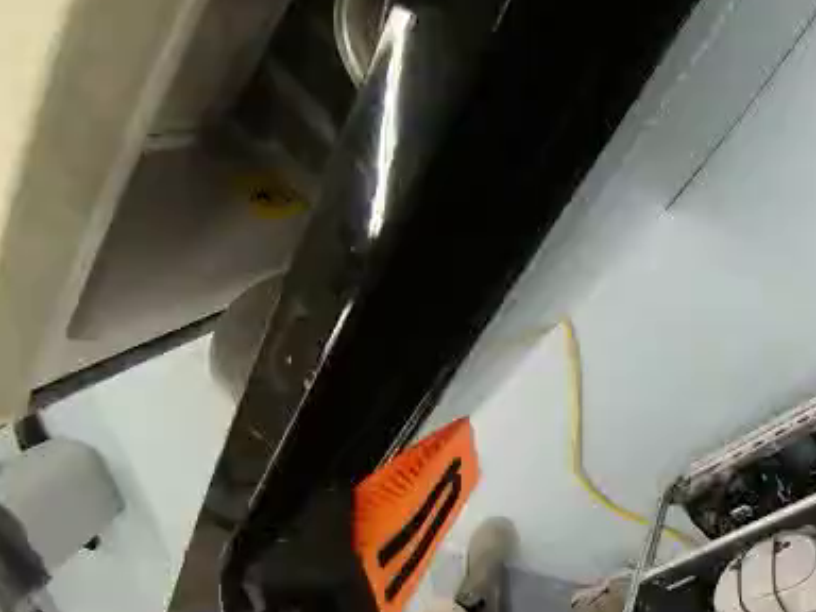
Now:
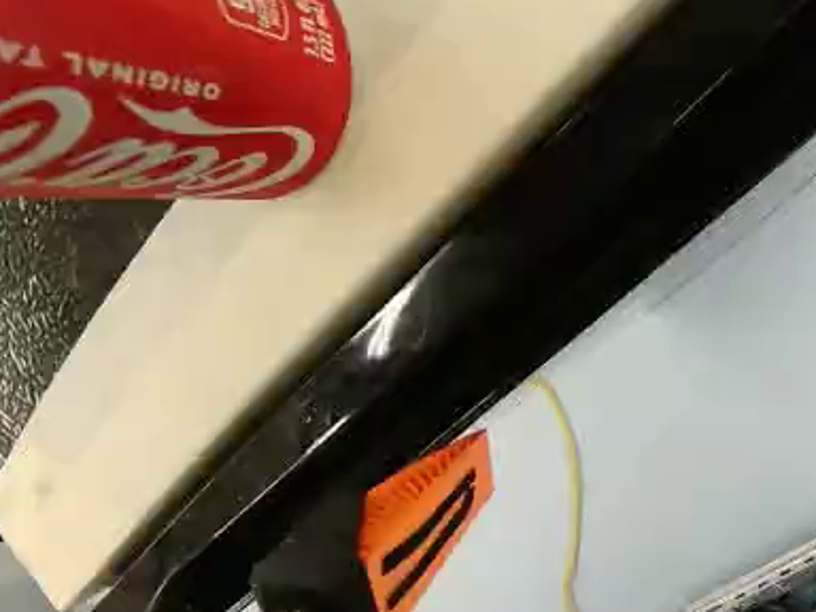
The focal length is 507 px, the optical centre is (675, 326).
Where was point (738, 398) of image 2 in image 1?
[730, 266]
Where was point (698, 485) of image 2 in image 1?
[693, 354]
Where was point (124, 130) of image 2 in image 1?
out of view
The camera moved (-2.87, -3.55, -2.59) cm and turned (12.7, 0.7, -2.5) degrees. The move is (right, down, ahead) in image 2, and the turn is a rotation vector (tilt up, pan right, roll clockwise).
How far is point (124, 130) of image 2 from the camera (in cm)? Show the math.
Match in image 1: out of view, so can't triangulate
Estimated depth ≈ 9.6 cm
